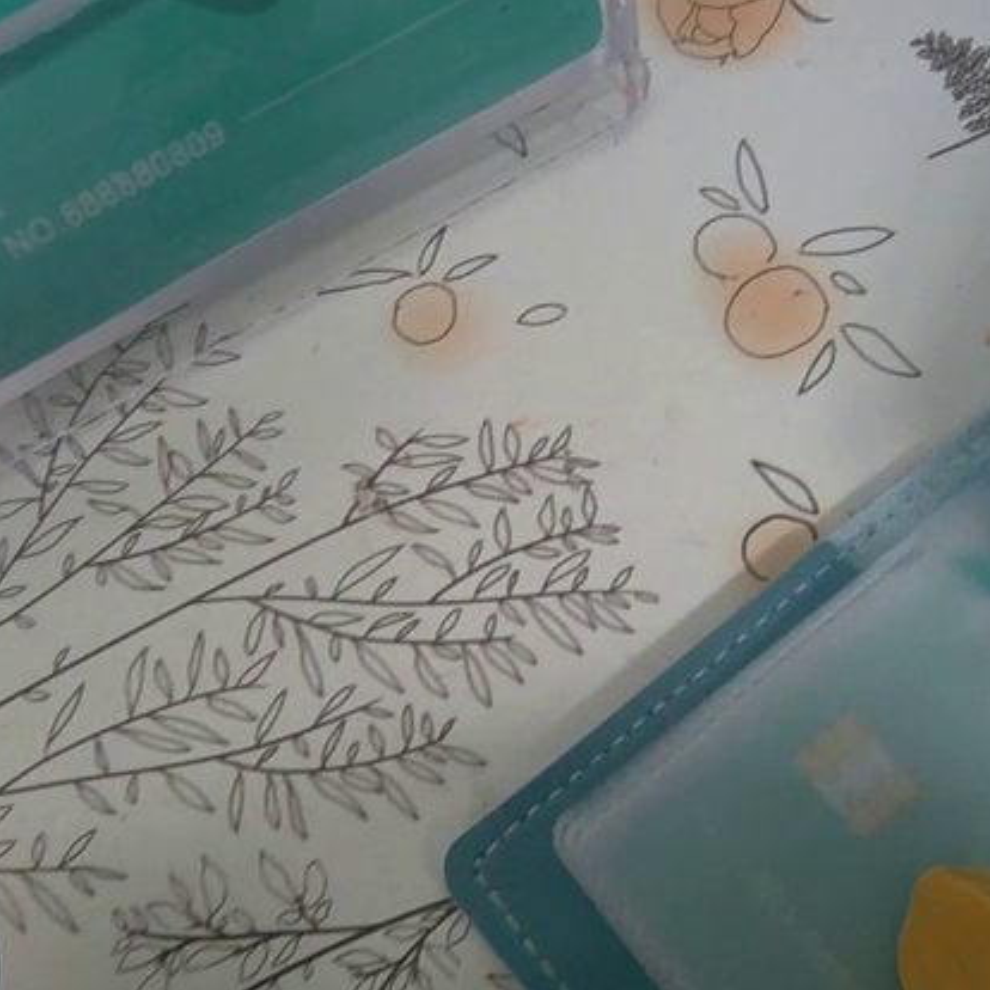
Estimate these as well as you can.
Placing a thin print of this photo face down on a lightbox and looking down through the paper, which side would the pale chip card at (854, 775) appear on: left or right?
left
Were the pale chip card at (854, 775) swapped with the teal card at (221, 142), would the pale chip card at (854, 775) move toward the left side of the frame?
yes
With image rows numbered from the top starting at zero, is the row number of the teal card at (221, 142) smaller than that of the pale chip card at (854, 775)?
yes
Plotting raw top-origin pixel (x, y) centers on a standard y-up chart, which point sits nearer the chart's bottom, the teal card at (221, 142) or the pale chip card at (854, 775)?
the teal card
